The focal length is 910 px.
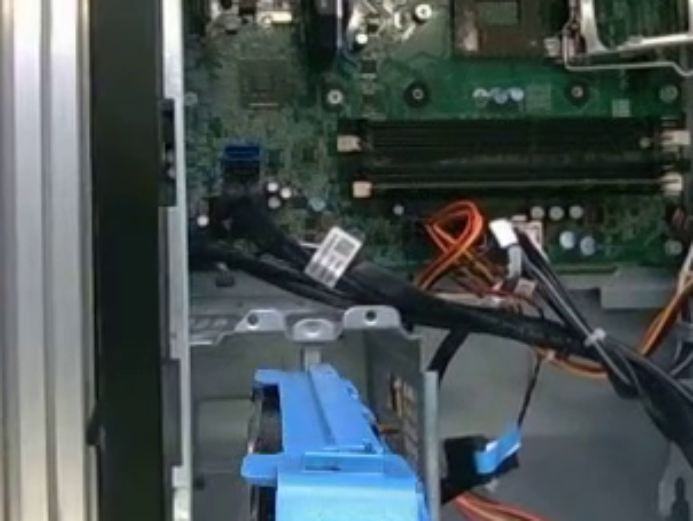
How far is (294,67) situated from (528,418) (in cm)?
20.1

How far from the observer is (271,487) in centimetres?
12.9

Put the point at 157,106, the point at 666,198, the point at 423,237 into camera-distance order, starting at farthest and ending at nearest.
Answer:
1. the point at 666,198
2. the point at 423,237
3. the point at 157,106

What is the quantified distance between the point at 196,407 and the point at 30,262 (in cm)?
10.5

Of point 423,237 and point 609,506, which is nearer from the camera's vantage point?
point 423,237

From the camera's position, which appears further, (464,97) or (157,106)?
(464,97)

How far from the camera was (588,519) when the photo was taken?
0.453 metres

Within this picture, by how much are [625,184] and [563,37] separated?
74 millimetres

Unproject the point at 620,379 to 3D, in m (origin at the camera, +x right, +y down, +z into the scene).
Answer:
(0.108, 0.047, 0.374)

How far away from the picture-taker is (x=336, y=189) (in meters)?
0.420

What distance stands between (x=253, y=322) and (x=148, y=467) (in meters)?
0.054

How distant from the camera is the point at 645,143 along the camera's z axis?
426 mm

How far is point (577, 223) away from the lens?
43.0cm

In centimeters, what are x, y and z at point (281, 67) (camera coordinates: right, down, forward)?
(-3.0, -8.9, 41.8)

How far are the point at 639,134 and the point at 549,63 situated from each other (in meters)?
0.052

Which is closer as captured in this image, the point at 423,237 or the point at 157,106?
the point at 157,106

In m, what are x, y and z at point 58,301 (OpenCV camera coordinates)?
(-0.138, 0.020, 0.428)

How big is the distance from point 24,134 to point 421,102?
0.620 feet

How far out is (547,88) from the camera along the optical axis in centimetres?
43.2

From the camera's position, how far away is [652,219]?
438 millimetres

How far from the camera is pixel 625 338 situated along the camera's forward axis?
1.461ft

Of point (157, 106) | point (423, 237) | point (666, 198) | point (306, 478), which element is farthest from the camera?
point (666, 198)

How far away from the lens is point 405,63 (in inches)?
16.72
